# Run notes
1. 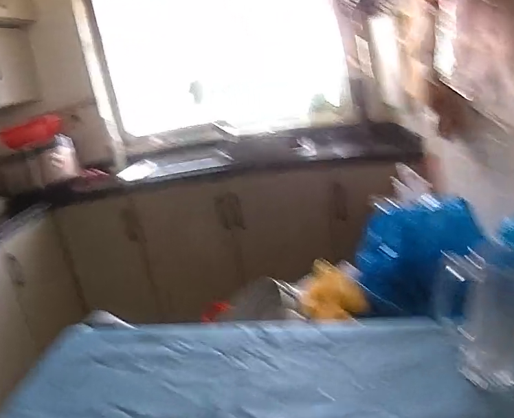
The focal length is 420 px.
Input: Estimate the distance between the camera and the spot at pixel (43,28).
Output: 1.9 meters
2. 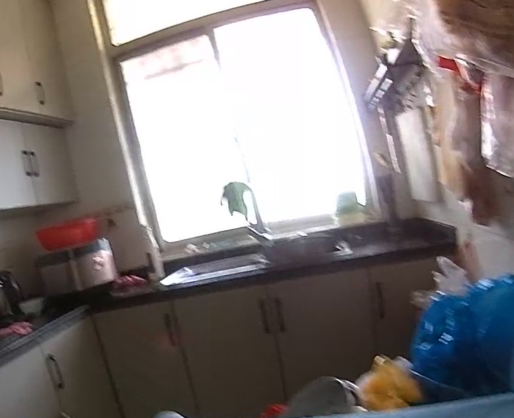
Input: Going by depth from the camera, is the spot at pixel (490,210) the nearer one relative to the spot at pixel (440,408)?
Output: no
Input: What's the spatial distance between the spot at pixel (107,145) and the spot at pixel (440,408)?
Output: 2.0 meters
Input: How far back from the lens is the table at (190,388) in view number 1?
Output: 0.5 meters
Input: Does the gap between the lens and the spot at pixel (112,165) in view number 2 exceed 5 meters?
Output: no
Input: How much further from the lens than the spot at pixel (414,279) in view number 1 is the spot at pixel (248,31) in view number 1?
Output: 1.2 meters
